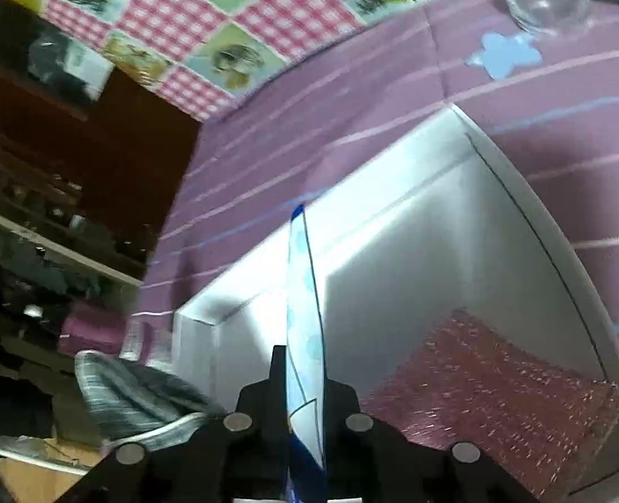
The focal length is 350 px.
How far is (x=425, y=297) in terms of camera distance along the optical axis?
0.17 m

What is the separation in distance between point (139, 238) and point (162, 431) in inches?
57.12

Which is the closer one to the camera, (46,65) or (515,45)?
(515,45)

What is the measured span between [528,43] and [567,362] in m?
0.22

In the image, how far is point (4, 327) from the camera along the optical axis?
6.263 feet

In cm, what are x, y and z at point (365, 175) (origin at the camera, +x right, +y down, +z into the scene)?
(3.3, -4.4, 19.6)

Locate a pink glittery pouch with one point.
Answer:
(494,404)

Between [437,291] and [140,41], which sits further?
[140,41]

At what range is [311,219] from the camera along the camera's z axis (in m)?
0.22

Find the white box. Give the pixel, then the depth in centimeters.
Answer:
(410, 191), 20.6 centimeters

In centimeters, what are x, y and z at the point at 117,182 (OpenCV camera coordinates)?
(-58.5, -21.9, 92.4)

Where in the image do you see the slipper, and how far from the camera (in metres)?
(130, 398), 0.159 metres

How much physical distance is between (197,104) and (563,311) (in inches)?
22.61

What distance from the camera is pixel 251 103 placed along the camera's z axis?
1.592 ft

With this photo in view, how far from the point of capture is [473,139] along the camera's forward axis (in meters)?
0.17

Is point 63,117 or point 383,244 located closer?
point 383,244

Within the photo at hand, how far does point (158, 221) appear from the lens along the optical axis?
1158 mm

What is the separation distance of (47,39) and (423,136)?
79.9 centimetres

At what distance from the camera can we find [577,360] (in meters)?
0.11

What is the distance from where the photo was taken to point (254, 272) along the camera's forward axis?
0.25 m
